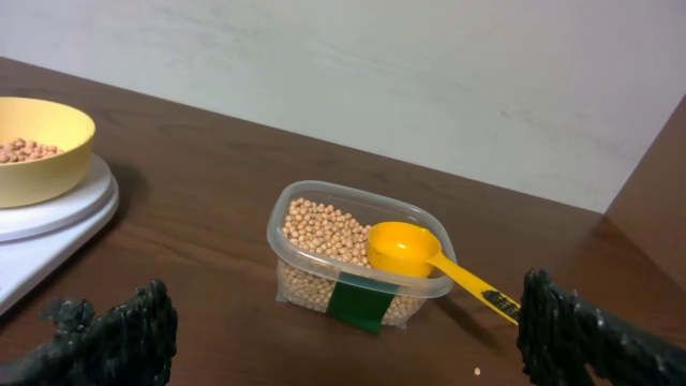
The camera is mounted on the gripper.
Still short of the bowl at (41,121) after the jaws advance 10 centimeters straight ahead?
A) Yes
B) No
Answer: A
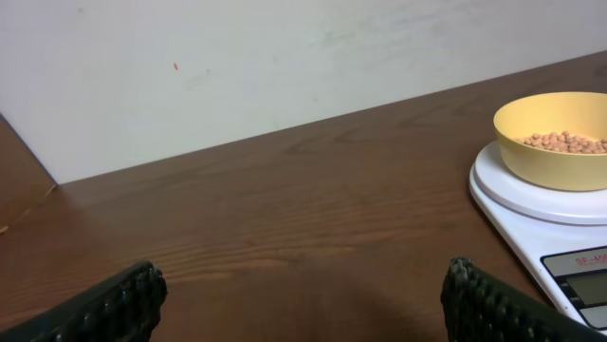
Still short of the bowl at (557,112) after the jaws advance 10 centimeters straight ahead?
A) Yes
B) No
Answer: A
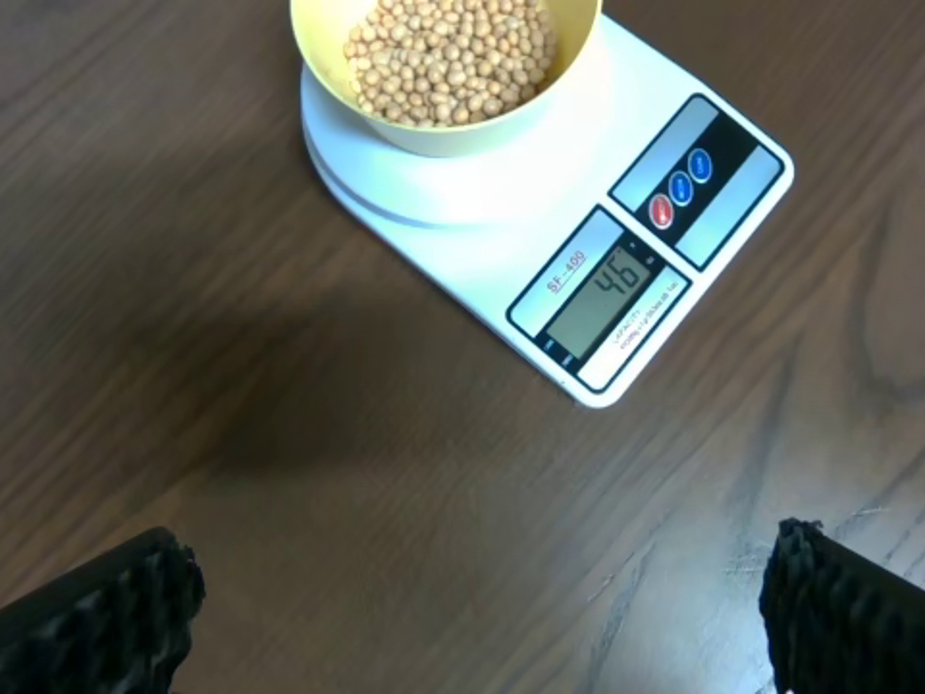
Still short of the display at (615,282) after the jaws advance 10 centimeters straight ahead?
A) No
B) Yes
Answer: B
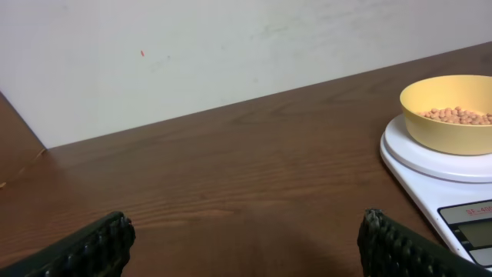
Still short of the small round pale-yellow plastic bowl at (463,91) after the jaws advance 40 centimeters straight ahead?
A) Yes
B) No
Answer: B
